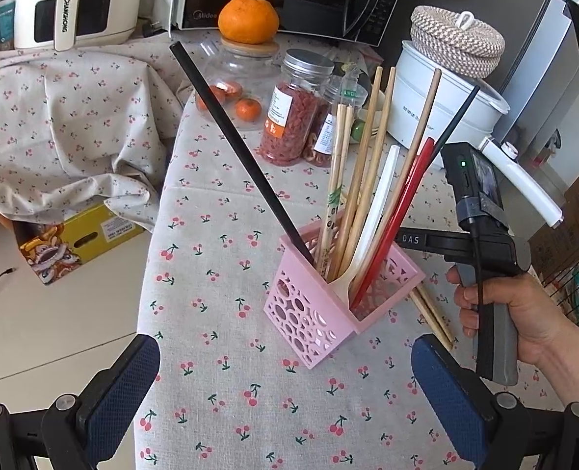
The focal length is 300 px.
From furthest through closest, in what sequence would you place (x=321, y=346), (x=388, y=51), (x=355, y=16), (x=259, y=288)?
1. (x=388, y=51)
2. (x=355, y=16)
3. (x=259, y=288)
4. (x=321, y=346)

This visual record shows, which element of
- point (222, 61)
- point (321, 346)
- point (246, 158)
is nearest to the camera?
point (246, 158)

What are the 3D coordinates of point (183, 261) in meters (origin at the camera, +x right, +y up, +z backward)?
(-0.100, -0.024, -0.271)

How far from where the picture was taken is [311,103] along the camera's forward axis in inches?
13.09

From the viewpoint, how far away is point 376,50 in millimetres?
717

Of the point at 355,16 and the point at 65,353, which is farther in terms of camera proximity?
the point at 355,16

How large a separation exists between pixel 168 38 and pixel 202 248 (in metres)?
0.397

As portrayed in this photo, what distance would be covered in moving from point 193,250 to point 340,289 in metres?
0.152

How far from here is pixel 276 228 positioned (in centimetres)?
32.4

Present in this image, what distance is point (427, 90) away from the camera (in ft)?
1.377

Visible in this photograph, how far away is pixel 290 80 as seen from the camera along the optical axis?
1.007 ft

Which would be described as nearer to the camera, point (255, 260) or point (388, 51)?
point (255, 260)

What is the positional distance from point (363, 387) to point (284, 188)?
244 mm

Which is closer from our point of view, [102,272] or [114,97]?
[114,97]

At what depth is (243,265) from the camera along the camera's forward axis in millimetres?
289

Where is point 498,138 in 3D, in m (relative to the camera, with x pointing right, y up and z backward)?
(0.500, 0.240, -0.570)

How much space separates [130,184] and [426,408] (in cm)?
57.4

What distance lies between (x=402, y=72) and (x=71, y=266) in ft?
2.475

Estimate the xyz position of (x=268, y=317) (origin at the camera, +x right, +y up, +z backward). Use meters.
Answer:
(-0.018, -0.073, -0.259)

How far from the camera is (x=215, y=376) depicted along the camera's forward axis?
0.213 m

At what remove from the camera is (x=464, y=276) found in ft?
0.740

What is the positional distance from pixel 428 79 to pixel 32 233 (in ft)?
2.504

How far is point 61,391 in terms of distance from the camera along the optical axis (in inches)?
15.10
